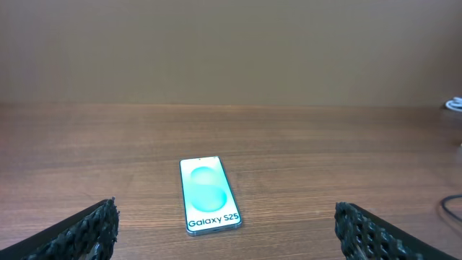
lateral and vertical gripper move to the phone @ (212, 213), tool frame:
left 2.4 cm, down 15.6 cm
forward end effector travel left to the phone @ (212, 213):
15.3 cm
